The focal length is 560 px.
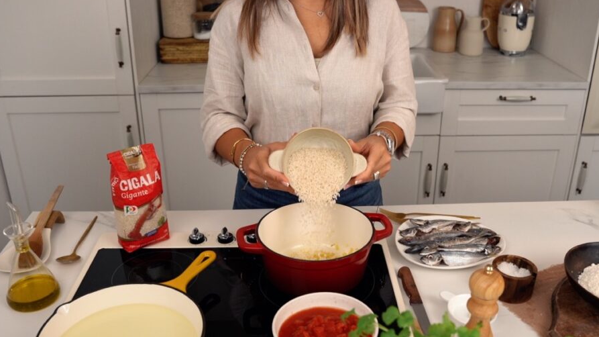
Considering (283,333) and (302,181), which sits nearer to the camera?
(283,333)

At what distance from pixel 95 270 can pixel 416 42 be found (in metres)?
2.10

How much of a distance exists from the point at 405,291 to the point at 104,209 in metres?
1.85

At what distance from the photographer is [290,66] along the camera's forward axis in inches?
54.4

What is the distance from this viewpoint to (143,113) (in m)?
2.32

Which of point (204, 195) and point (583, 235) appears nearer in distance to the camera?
point (583, 235)

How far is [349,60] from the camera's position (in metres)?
1.39

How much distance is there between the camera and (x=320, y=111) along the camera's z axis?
1.42 metres

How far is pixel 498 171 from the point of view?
2502mm

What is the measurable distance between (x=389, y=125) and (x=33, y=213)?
35.4 inches

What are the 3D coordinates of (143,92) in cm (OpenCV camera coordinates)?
(-63, -31, 228)

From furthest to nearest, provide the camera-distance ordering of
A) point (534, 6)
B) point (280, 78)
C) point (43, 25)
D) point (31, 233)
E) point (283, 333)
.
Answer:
1. point (534, 6)
2. point (43, 25)
3. point (280, 78)
4. point (31, 233)
5. point (283, 333)

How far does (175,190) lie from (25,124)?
2.19ft

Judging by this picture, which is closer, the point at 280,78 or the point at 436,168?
the point at 280,78

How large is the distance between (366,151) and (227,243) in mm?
359

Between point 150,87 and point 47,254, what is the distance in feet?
3.90

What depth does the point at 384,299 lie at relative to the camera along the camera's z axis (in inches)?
39.8

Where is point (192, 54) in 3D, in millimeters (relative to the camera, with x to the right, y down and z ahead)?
(-482, -517, 2556)

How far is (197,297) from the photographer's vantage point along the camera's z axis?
104cm

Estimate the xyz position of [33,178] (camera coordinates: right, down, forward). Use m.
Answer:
(-1.15, 0.04, 2.46)

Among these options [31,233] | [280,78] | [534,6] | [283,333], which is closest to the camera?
[283,333]

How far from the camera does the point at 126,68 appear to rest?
2262 mm

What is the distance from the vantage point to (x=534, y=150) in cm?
245
